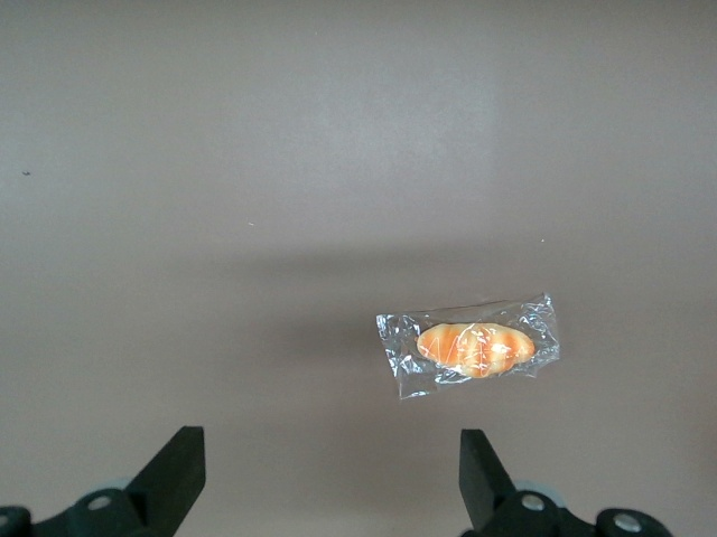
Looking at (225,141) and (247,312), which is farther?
(247,312)

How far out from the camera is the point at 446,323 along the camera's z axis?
0.496 m

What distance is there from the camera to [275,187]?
484mm

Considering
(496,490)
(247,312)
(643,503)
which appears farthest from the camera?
(643,503)

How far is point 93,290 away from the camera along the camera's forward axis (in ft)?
1.674

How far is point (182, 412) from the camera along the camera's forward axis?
0.539 m

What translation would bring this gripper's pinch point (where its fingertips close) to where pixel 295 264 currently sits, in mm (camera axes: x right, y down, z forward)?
(-64, -64, 338)

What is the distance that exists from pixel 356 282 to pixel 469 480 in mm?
373

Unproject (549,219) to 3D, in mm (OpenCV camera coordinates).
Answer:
(210, -62, 485)

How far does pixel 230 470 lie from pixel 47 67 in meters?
0.509

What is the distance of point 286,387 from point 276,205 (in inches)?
8.67

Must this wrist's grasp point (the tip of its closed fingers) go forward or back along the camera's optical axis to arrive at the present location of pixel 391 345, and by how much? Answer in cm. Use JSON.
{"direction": "forward", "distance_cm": 34.6}

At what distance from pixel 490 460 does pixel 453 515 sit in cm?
51.7

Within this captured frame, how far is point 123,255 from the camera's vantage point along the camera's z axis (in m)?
0.502

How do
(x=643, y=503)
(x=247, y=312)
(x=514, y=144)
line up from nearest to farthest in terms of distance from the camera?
(x=514, y=144), (x=247, y=312), (x=643, y=503)

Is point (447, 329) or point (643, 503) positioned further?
point (643, 503)

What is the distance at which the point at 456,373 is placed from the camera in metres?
0.510

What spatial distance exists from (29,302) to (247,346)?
263 mm

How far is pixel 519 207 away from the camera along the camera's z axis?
0.484 metres

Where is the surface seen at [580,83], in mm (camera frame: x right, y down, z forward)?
(231, -202, 456)

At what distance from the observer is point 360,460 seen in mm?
547

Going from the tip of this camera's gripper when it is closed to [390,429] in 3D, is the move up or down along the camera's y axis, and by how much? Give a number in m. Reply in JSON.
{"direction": "down", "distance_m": 0.140}

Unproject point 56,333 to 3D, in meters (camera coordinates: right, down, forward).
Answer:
(-0.369, 0.072, 0.522)

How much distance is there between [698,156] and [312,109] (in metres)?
0.421

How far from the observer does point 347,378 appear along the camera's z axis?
1.727 ft

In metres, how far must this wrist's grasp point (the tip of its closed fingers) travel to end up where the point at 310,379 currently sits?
0.375

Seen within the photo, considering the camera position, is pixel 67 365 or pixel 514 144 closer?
pixel 514 144
